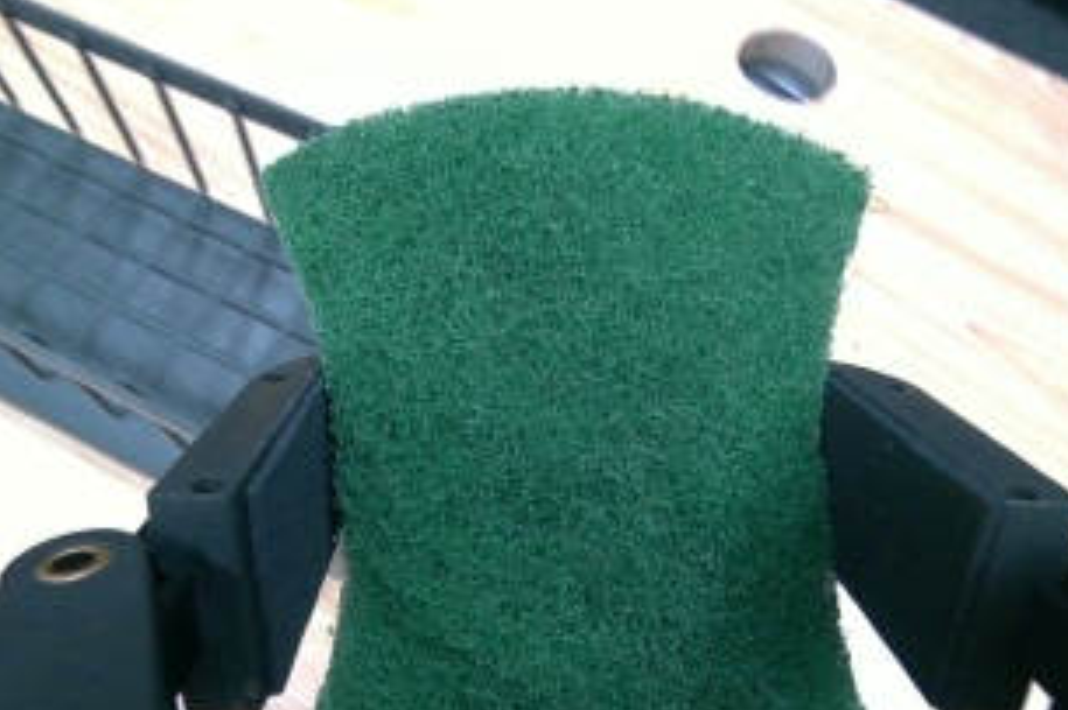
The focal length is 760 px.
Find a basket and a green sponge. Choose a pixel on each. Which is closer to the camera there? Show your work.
Basket: pixel (22, 215), depth ~ 27.4 cm
Green sponge: pixel (569, 250), depth ~ 8.0 cm
Depths: 8.0 < 27.4
Closer: green sponge
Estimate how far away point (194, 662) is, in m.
0.069
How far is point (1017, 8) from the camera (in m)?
1.543
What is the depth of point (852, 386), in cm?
8.7
